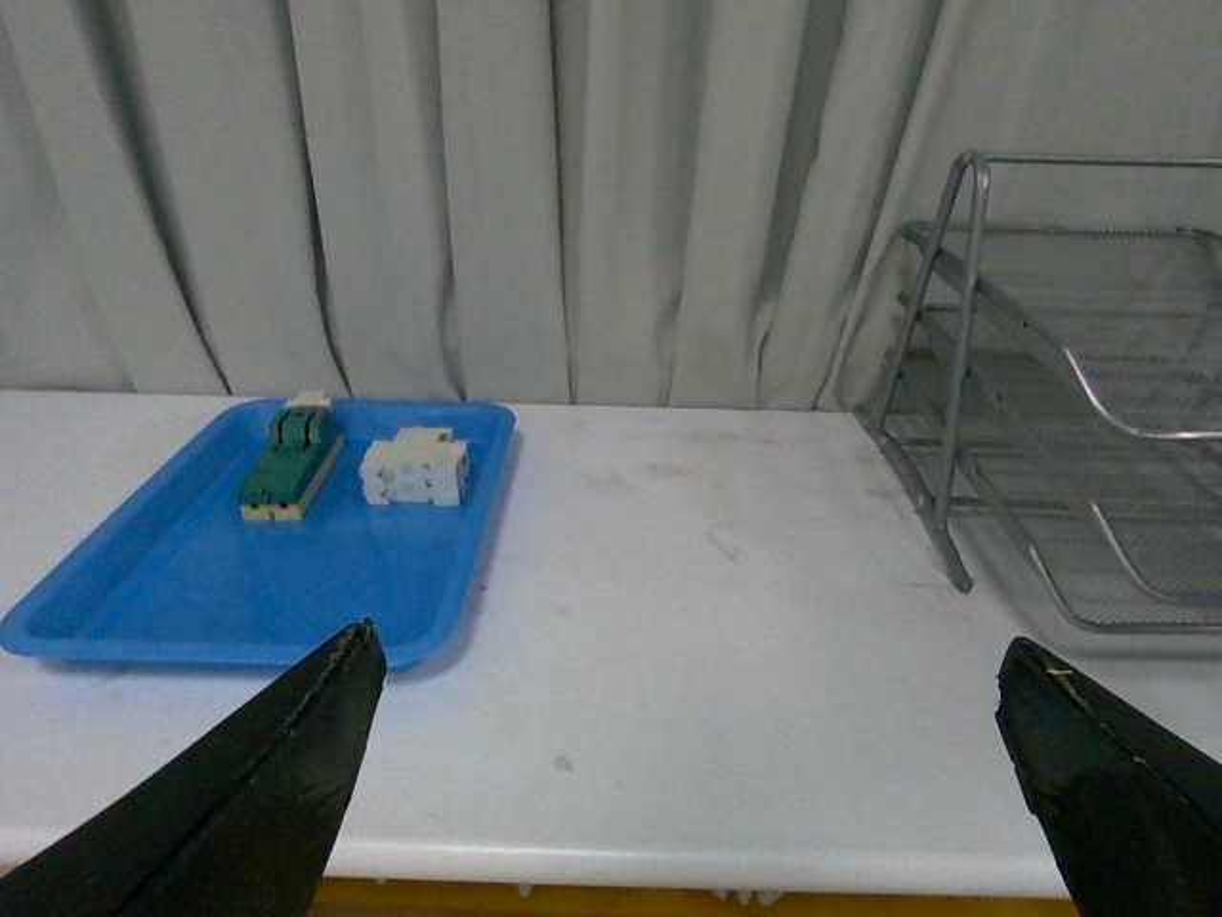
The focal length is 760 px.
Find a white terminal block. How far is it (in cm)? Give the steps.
Pixel: (417, 469)
Endpoints: (361, 464), (468, 467)
Apparent span = √((468 - 361)² + (467 - 464)²) = 107 px
True span ≈ 8.3 cm
Distance = focal length · true span / apparent span = 760 · 8.3 / 107 = 59.0 cm
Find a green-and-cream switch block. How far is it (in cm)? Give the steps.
Pixel: (293, 465)
Endpoints: (266, 449), (326, 479)
Apparent span = √((326 - 266)² + (479 - 449)²) = 67 px
True span ≈ 5.4 cm
Distance = focal length · true span / apparent span = 760 · 5.4 / 67 = 61.3 cm
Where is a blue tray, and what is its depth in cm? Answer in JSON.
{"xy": [172, 593], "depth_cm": 51.2}
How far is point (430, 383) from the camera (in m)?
0.740
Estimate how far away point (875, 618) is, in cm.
50.3
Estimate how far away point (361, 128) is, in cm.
61.0
